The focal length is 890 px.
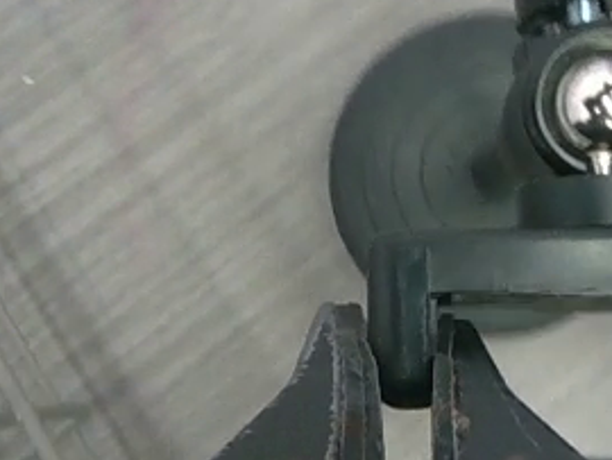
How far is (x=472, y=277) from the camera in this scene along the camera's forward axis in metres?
0.12

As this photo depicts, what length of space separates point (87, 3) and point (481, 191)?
0.548ft

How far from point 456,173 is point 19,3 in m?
0.18

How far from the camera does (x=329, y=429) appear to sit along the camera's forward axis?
0.09 m

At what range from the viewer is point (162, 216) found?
0.33 m

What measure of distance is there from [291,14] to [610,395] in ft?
0.59

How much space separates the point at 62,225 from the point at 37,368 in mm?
51

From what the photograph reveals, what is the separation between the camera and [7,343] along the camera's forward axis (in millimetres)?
333

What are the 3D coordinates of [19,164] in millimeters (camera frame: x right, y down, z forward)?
(-104, -24, 342)

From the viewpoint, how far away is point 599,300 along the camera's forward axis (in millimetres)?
126

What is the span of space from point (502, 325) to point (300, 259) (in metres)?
0.07

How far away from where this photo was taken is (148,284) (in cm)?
32.8

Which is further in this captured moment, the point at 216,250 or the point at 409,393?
the point at 216,250

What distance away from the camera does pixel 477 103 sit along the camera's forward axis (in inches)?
11.79

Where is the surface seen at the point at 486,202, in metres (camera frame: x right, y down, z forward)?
(0.061, -0.009, 0.295)

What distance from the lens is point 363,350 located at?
12.1 centimetres

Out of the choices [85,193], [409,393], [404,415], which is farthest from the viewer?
[85,193]

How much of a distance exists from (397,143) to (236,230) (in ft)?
0.22

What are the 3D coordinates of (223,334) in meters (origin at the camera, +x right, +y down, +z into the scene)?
(-0.028, 0.037, 0.321)

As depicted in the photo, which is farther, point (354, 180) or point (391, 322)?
point (354, 180)

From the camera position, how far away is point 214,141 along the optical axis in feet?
1.09

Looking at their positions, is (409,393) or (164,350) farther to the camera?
(164,350)

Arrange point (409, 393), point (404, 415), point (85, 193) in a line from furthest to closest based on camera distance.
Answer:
point (85, 193) → point (404, 415) → point (409, 393)
